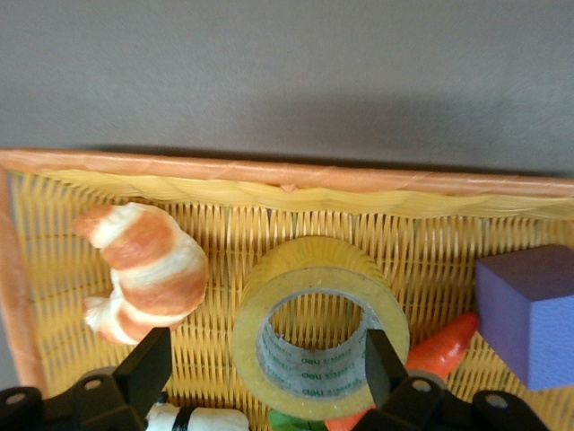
How far laterally do the gripper fingers have to travel to be aligned with the tape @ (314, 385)?
right 2.7 cm
From the gripper's perspective, how far above or below its aim is the basket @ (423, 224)?
up 5.2 cm
What forward advance puts the fingertips level with the tape?
7.2 cm
